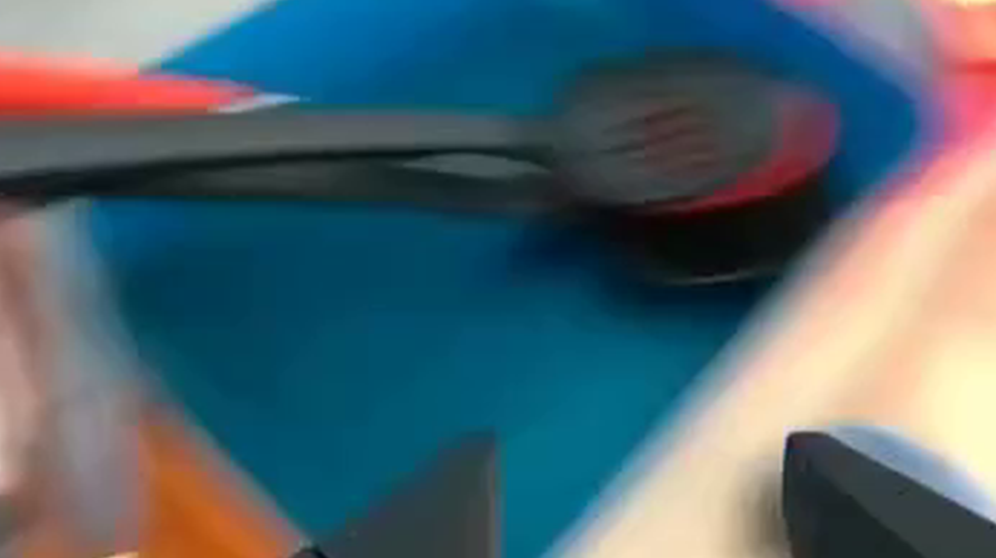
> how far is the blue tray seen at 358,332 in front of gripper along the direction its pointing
195 millimetres.
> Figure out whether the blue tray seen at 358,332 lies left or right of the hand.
Left.
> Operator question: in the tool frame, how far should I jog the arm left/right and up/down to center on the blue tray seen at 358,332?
Left by 79 millimetres, then down by 59 millimetres.
